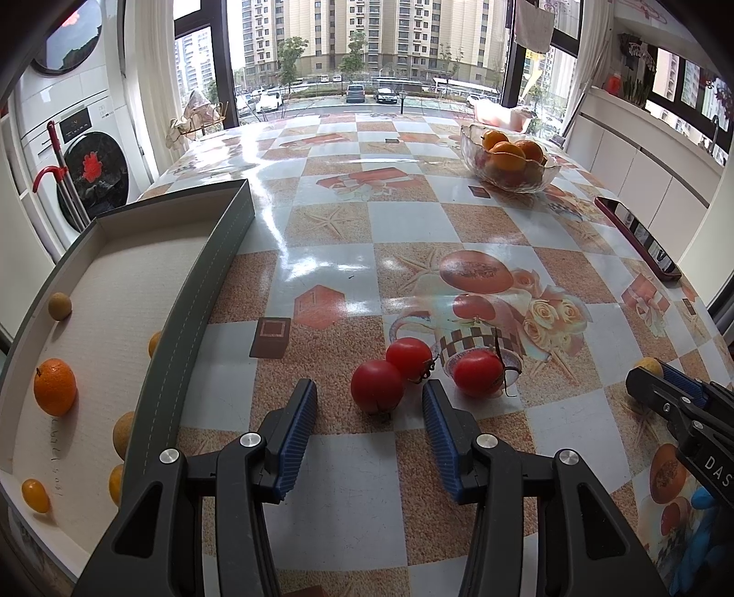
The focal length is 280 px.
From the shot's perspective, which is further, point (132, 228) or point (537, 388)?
point (132, 228)

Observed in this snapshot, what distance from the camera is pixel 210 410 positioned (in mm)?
117

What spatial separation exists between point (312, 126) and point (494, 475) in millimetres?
533

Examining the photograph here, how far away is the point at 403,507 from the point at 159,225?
29.6cm

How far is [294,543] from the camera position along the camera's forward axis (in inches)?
3.27

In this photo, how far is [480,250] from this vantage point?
19.6 cm

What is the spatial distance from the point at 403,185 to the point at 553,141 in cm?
183.8

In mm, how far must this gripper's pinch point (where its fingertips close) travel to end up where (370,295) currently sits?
57

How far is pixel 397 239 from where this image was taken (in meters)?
0.200

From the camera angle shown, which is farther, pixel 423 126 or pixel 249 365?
pixel 423 126

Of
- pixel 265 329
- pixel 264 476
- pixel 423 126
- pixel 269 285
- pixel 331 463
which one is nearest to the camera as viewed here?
pixel 264 476

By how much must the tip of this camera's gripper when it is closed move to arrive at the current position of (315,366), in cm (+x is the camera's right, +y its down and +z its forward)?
(-2.7, -0.9, 0.6)

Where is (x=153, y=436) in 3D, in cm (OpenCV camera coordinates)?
(-9.3, 5.2, 8.7)

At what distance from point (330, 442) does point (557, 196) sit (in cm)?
37.0

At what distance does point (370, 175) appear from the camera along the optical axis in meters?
0.272

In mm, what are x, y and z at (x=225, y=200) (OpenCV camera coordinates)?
(-123, -97, 206)

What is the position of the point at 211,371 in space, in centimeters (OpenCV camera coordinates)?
(-8.4, 3.0, 13.1)

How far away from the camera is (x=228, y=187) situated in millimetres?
199

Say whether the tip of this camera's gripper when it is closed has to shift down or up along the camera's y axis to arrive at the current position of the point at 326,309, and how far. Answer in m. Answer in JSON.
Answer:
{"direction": "up", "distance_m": 0.037}

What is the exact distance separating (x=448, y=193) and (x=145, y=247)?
29.6 centimetres

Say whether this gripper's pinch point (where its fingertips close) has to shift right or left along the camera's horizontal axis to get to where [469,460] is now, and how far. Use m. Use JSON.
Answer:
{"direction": "right", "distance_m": 0.029}

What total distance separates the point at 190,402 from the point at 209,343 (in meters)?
0.036

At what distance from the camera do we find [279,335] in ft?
0.479

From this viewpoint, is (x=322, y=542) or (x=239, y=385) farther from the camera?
(x=239, y=385)

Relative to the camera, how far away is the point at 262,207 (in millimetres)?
231

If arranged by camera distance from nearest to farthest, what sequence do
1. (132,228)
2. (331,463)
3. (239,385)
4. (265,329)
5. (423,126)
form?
(331,463), (239,385), (265,329), (132,228), (423,126)

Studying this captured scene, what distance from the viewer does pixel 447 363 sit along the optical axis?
0.138 m
